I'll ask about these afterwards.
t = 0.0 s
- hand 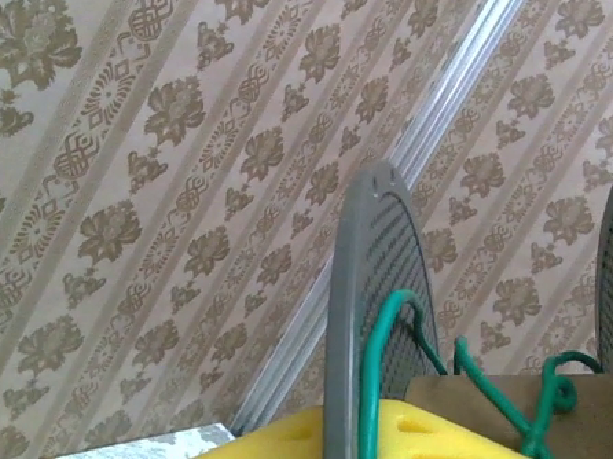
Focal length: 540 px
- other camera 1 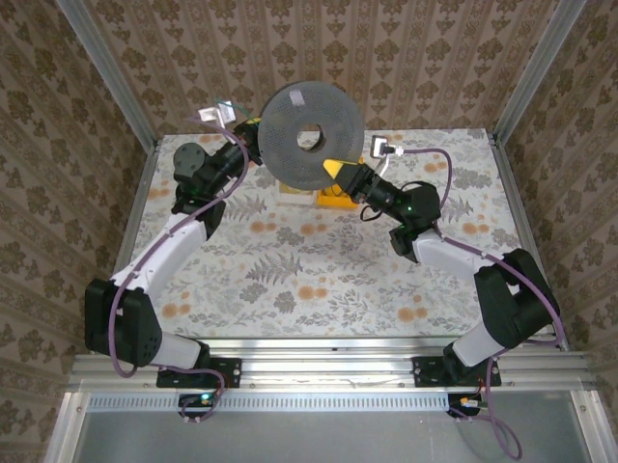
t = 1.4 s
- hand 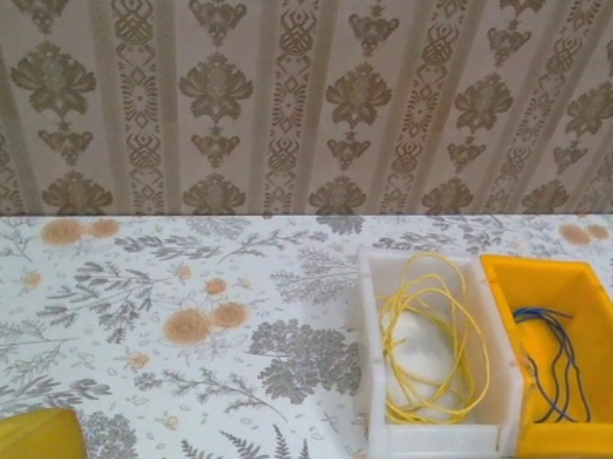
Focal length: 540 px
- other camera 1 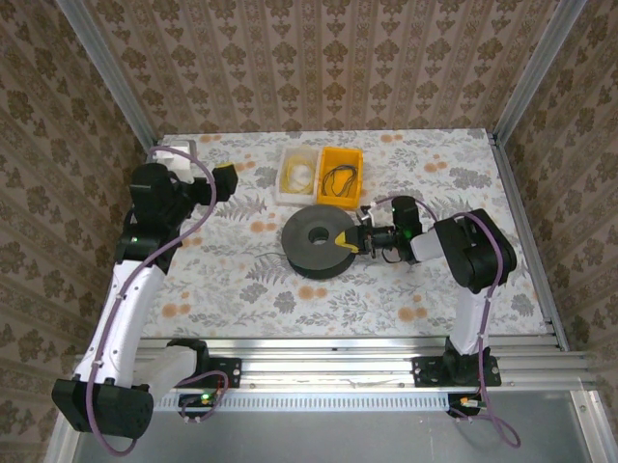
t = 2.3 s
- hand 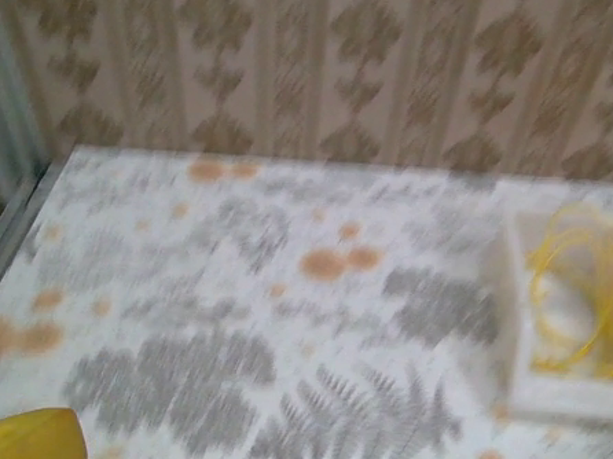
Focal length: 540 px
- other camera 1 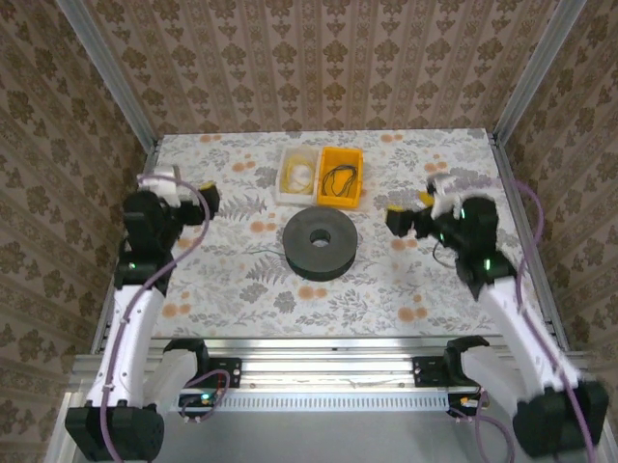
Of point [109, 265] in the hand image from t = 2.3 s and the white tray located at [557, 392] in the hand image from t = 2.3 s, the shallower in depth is the white tray located at [557, 392] in the hand image from t = 2.3 s.
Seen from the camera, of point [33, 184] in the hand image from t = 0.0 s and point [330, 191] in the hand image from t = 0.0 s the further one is point [330, 191] in the hand image from t = 0.0 s.
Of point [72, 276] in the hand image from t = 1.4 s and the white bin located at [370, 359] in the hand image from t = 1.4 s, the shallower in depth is the white bin located at [370, 359] in the hand image from t = 1.4 s.
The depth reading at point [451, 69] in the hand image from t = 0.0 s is 825 millimeters.
